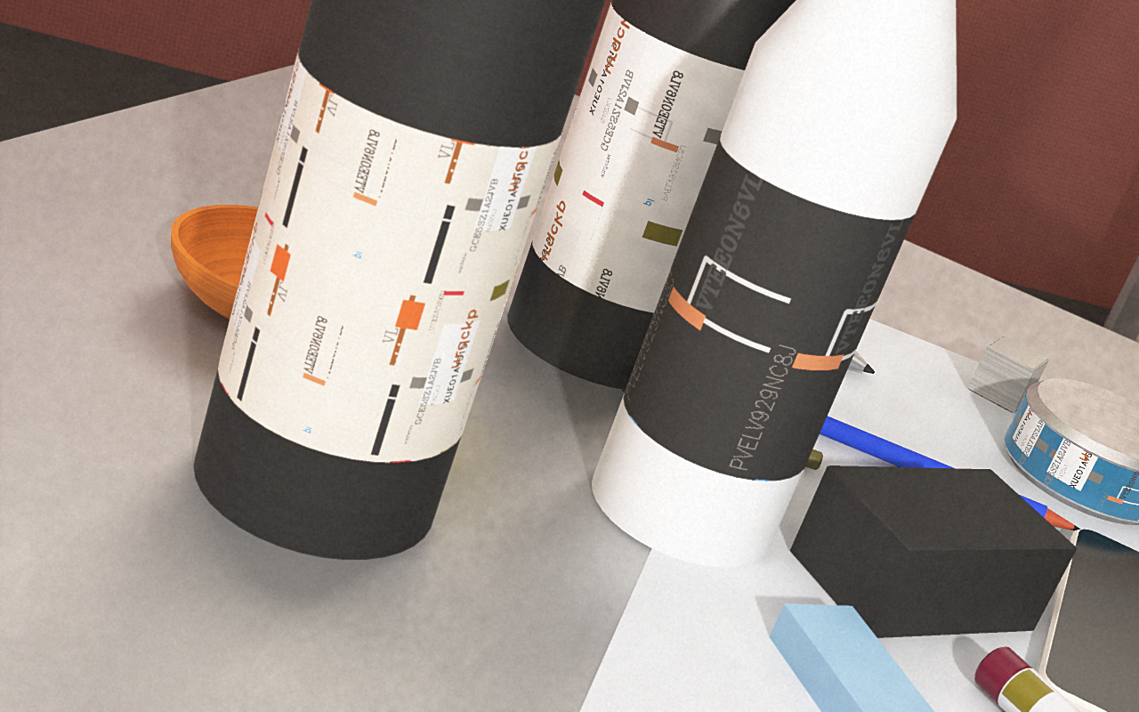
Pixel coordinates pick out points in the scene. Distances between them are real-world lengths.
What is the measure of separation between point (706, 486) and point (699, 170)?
154mm

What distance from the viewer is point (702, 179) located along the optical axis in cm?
71.2

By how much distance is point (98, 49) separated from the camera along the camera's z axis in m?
3.606

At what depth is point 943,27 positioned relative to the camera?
56.9 centimetres

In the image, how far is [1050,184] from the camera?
405.7 cm

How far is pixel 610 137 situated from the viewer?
71.4 centimetres

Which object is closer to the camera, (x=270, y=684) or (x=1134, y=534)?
(x=270, y=684)

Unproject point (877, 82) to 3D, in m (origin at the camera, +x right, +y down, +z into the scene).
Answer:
(0.103, -0.092, 0.561)

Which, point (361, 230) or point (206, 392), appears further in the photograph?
point (206, 392)

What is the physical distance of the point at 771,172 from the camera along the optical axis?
1.900ft

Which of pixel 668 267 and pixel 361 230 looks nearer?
pixel 361 230

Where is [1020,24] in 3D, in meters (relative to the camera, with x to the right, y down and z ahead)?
(1.036, -0.762, 3.855)

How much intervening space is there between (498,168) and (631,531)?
184mm

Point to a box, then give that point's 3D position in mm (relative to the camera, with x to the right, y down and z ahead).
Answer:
(931, 550), at (133, 72, 617)

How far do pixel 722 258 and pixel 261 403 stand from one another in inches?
6.70

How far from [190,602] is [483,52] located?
192 millimetres

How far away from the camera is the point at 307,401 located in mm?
541

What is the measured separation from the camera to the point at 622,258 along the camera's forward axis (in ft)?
2.386
